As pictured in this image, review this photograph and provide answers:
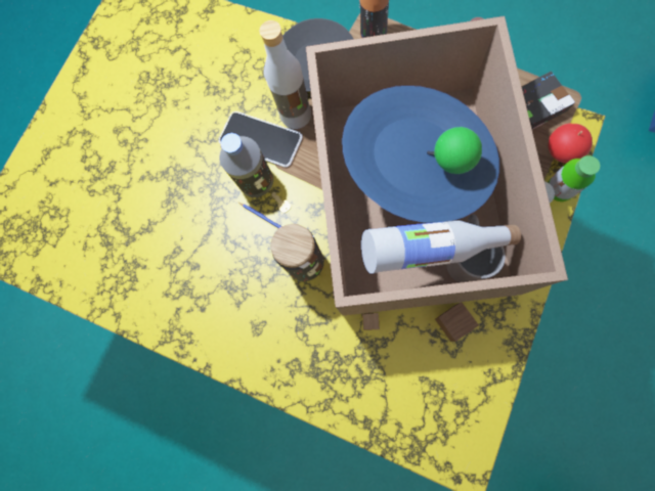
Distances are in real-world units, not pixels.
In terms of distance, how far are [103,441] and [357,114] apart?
1.604 meters

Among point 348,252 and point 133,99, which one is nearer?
point 348,252

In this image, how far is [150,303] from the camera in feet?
2.559

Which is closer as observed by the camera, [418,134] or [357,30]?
[418,134]

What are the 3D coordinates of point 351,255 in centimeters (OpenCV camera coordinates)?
(4.2, 1.7, 76.3)

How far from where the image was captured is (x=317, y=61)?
0.691m

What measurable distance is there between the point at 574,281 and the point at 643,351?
1.056 ft

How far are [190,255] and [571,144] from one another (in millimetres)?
678

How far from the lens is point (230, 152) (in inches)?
26.26

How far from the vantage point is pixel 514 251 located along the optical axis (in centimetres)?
70.2

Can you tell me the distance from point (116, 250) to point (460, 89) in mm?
703

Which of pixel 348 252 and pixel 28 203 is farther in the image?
pixel 28 203

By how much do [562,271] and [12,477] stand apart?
2007mm

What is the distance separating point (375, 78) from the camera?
29.54 inches

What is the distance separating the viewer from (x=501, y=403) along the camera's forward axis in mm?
694

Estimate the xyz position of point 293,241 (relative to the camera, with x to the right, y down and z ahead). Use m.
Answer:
(-0.050, -0.005, 0.637)

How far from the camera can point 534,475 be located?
1.490 metres

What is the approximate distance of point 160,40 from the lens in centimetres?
90.5

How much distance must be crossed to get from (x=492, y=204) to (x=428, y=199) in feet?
0.576

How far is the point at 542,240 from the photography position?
0.592 meters

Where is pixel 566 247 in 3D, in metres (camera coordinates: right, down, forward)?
(0.903, 0.006, 1.653)
